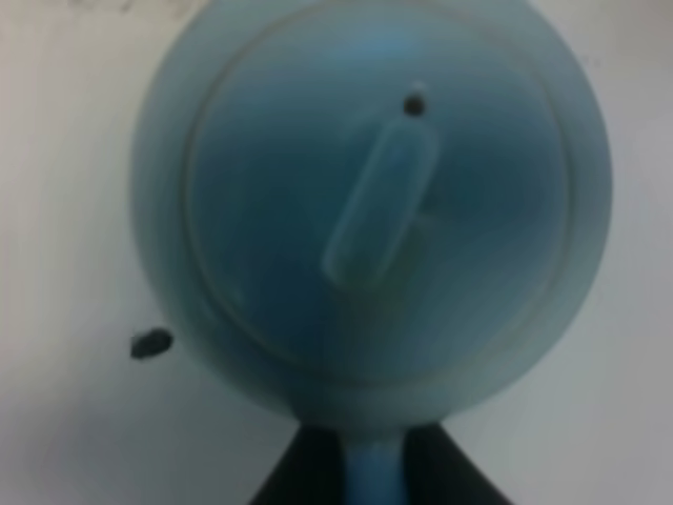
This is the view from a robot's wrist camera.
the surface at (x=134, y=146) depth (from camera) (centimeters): 19
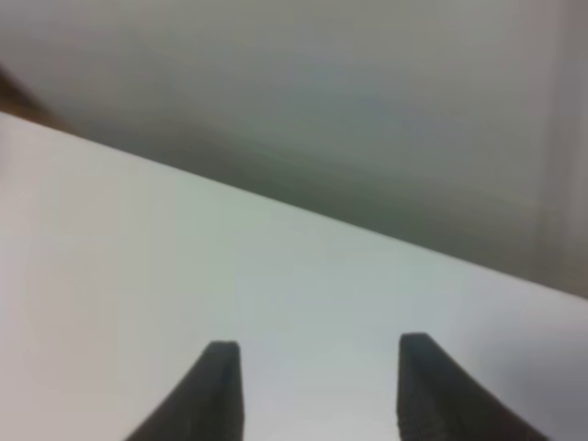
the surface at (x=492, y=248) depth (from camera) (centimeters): 49
